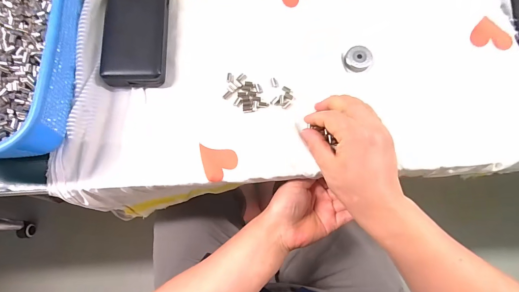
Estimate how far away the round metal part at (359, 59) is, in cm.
32.5
